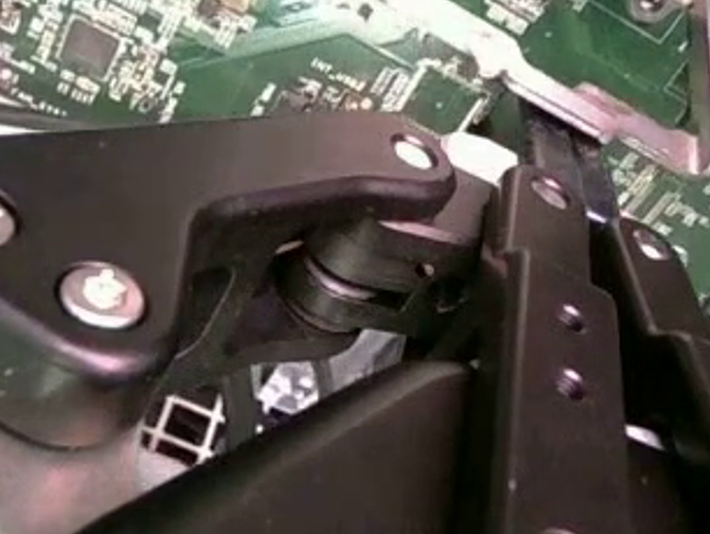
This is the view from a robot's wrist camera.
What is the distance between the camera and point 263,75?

21.0 cm

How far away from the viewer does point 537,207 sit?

11.8 cm

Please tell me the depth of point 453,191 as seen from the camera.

11.9 cm

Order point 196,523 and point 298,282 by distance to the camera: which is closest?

Point 196,523

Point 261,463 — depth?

7.4 cm

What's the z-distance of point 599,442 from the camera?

8.0 cm

